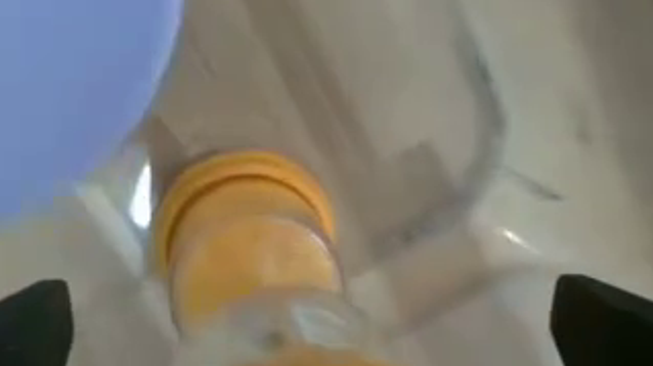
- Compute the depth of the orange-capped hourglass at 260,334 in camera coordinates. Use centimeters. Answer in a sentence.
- From where the picture was taken, the orange-capped hourglass at 260,334 is about 7.9 centimeters away.
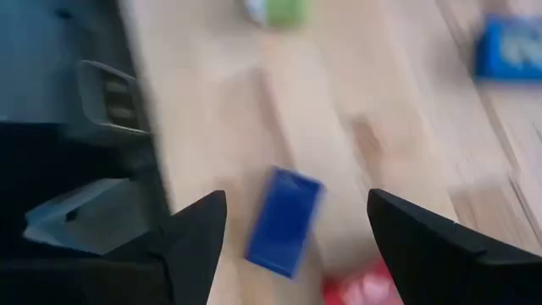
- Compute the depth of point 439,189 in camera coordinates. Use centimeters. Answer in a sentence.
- From where the picture was taken, point 439,189 is about 17.0 centimeters away.
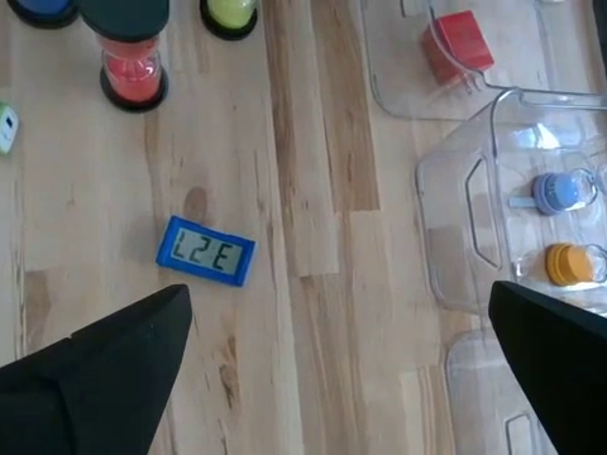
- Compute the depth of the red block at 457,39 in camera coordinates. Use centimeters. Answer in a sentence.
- From where the picture was taken, the red block at 457,39 is about 36.7 centimeters away.
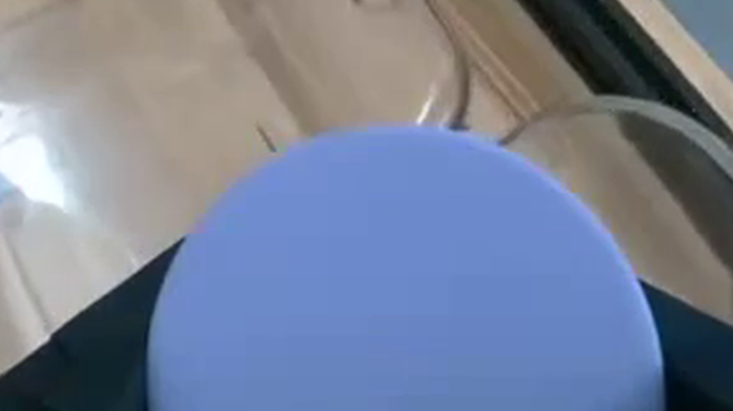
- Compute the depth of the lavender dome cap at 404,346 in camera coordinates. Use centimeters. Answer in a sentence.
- From where the picture was taken, the lavender dome cap at 404,346 is about 7.0 centimeters away.
